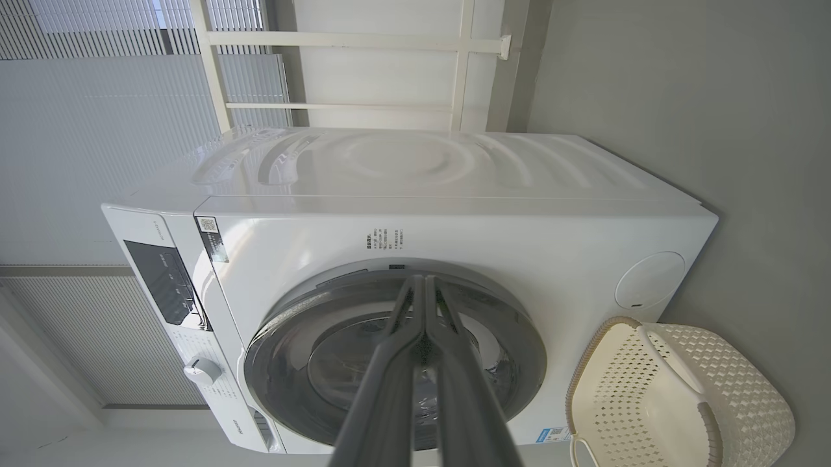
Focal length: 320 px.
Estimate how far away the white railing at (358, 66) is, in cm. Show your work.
Actual size ≈ 79.4 cm
Edges: (204, 66), (467, 66)
Size in pixels = 467 − 204 = 263 px
Depth = focal length × actual size ÷ size in pixels = 320 × 79.4 ÷ 263 = 96.6 cm
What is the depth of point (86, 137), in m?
1.064
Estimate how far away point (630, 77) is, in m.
0.580
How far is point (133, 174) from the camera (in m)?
1.134
